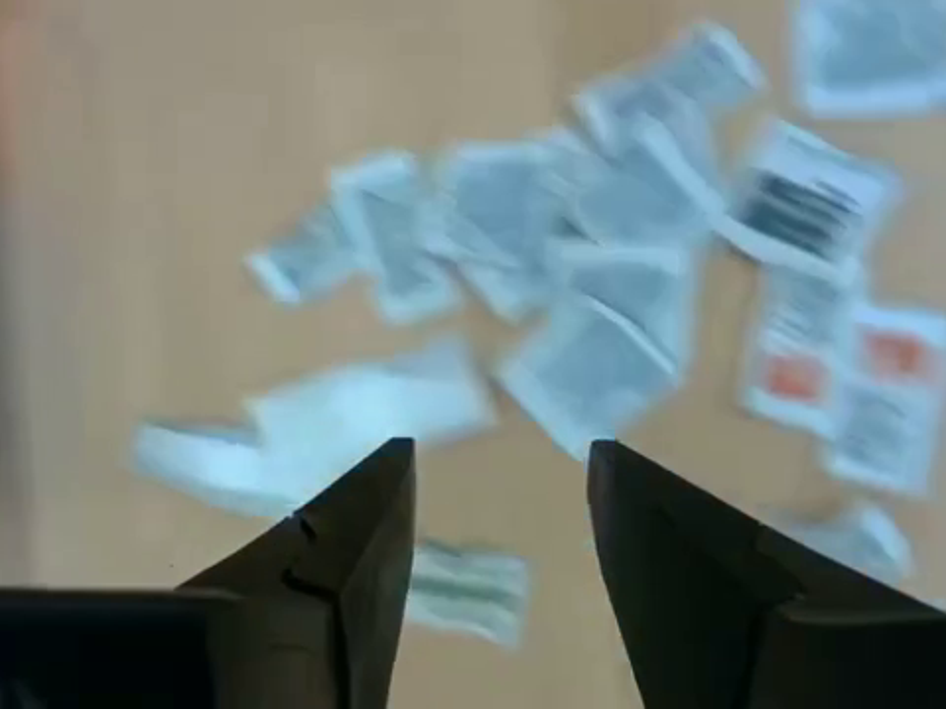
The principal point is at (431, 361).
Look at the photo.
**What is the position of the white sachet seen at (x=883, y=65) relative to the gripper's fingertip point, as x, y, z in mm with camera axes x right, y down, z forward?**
(154, -127, 119)

